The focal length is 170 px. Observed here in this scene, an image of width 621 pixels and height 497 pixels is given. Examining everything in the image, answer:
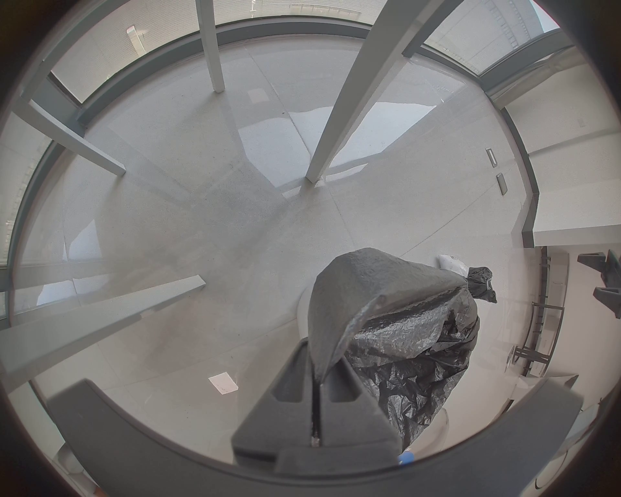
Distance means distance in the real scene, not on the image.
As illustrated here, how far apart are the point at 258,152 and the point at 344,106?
0.25 meters

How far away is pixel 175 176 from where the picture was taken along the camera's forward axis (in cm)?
29.5

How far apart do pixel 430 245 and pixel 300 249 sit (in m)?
0.38

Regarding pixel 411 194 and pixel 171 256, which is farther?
pixel 411 194

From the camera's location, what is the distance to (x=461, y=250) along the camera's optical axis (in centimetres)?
46.4

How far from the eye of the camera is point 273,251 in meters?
0.34

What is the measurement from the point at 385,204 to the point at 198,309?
1.637ft

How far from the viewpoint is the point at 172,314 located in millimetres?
287

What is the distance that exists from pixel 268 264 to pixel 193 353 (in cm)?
27.6

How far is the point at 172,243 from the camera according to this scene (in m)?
0.29

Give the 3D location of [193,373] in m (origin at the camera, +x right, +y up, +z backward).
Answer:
(-0.279, -0.296, -0.289)

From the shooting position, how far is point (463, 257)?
1.537ft

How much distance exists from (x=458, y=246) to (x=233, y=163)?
28.21 inches

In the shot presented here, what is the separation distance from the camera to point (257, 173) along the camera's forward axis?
33.4 centimetres

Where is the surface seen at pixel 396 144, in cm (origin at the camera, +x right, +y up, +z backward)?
(25.5, 31.2, -41.3)

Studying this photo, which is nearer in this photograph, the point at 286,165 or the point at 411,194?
the point at 286,165

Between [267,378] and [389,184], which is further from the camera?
[389,184]

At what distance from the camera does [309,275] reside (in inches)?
13.93

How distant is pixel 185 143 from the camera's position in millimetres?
297

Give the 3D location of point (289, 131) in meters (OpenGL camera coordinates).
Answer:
(-0.050, 0.282, -0.349)

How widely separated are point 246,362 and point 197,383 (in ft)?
0.50
